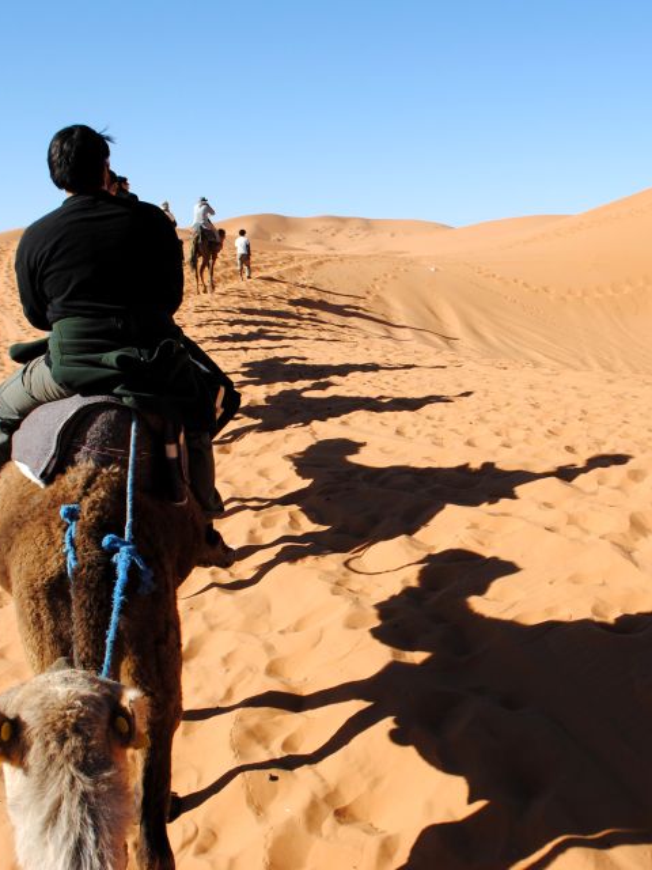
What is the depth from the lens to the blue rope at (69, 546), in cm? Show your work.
Opposite edges: (70, 503), (70, 579)
Real size across the line of sight: about 22.7 cm
Apparent size = 579 - 503 = 76 px
Focal length: about 770 px
Depth = focal length * real size / apparent size = 770 * 22.7 / 76 = 230.0 cm
